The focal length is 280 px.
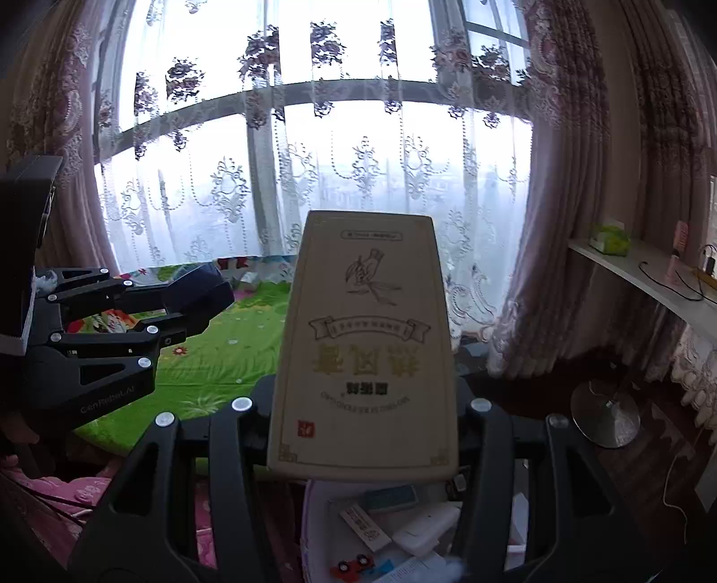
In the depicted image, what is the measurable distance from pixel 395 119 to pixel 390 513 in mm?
912

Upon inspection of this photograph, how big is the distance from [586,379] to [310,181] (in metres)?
1.510

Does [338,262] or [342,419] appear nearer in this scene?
[342,419]

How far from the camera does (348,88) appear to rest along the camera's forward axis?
665 mm

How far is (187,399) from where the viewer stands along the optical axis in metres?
0.355

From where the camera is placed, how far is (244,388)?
39.3 centimetres

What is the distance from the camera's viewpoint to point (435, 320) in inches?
3.31

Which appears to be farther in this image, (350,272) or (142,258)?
(142,258)

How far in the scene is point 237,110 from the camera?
654 millimetres

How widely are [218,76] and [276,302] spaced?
2.349ft

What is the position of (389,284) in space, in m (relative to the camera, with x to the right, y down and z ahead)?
(0.009, 0.002, 0.090)

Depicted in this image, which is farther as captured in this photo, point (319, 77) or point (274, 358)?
point (319, 77)

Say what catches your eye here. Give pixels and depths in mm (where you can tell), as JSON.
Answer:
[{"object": "green packet", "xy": [609, 237]}, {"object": "white shelf", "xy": [633, 268]}, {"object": "cream flat box", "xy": [363, 350], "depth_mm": 79}, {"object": "mat", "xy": [224, 350], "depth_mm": 484}]

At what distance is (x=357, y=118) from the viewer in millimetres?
711

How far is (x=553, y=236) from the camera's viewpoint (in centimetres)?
72.0

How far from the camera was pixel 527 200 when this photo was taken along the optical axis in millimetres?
787

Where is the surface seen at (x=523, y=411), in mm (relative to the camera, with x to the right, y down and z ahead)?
(663, 548, 905)

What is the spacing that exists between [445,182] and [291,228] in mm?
519
